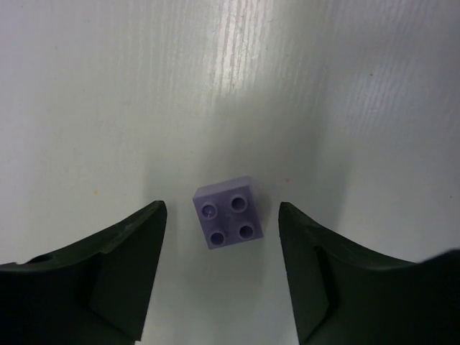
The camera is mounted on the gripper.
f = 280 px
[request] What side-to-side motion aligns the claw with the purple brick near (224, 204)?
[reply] right by 0.3 cm
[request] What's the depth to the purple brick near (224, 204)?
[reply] 14.4 cm
